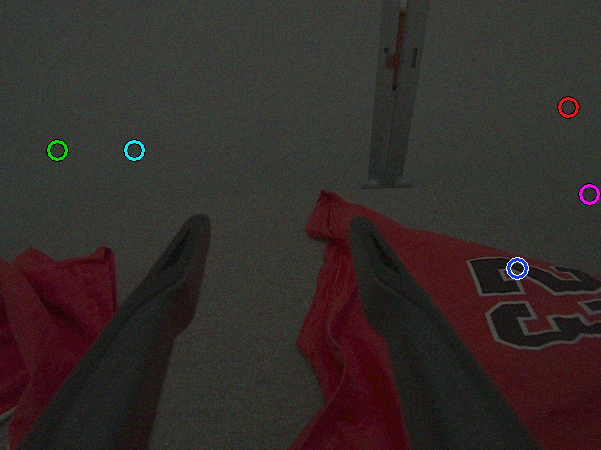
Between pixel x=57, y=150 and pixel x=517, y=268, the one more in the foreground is pixel x=517, y=268.
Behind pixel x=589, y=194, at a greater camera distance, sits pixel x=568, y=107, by 27.2 centimeters.
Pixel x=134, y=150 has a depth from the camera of 68.3 centimeters.
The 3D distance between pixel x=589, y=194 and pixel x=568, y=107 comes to 38.0 centimeters.
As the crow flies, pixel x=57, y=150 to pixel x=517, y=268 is 79.6 centimeters.
